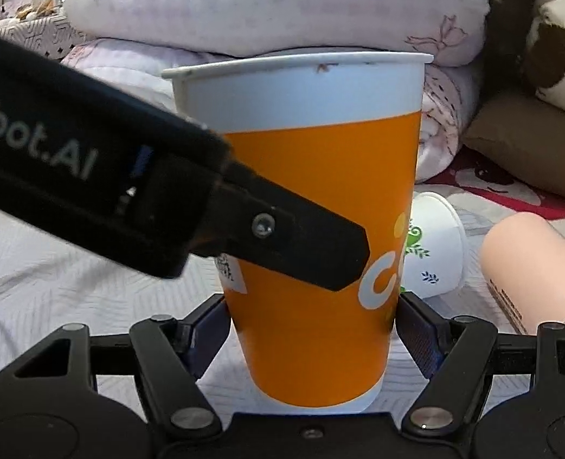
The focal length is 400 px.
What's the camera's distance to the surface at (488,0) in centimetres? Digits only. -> 33.3
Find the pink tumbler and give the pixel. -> (549,268)
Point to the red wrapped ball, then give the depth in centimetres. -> can't see any red wrapped ball
